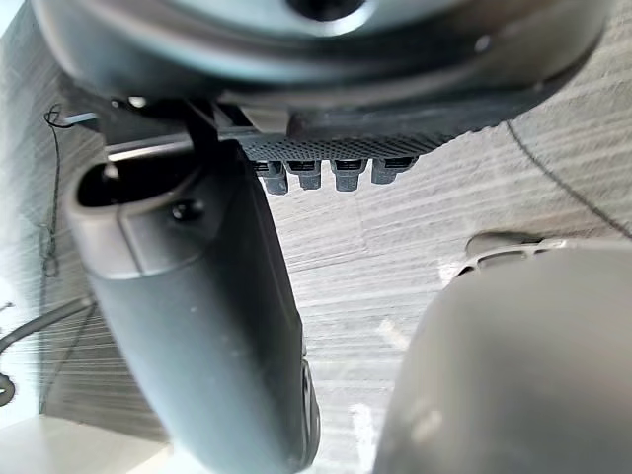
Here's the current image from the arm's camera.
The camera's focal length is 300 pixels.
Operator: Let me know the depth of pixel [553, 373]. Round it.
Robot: Pixel [553, 373] appears at a camera distance of 0.13 metres.
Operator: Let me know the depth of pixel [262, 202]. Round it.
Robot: Pixel [262, 202] appears at a camera distance of 0.07 metres.
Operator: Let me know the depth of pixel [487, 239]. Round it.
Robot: Pixel [487, 239] appears at a camera distance of 0.55 metres.
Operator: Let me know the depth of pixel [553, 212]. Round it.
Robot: Pixel [553, 212] appears at a camera distance of 0.51 metres.
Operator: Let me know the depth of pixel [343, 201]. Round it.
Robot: Pixel [343, 201] appears at a camera distance of 0.68 metres.
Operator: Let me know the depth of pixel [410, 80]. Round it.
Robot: Pixel [410, 80] appears at a camera distance of 0.05 metres.
